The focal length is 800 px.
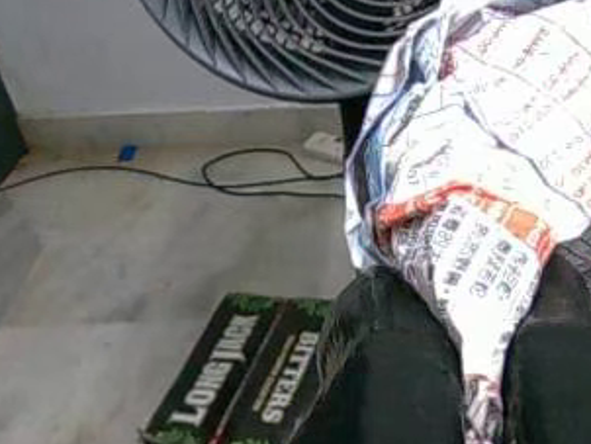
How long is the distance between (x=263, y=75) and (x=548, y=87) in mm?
455

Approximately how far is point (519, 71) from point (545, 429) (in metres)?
0.057

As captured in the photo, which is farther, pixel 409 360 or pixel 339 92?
pixel 339 92

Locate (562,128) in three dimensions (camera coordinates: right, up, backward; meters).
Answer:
(0.033, 0.012, -0.096)

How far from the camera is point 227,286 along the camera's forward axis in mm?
1213

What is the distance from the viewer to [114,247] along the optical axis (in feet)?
4.352

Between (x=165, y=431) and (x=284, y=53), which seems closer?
(x=284, y=53)

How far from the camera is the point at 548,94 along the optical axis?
100mm

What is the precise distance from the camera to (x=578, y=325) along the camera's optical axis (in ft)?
0.226

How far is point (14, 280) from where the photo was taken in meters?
1.299

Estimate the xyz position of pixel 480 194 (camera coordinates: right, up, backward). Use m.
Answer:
(0.020, 0.003, -0.084)

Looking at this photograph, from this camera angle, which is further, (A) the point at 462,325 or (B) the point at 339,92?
(B) the point at 339,92

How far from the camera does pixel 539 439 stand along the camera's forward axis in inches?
2.34

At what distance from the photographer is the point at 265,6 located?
0.536 meters

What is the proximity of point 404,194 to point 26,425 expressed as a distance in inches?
42.77

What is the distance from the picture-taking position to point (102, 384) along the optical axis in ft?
3.630
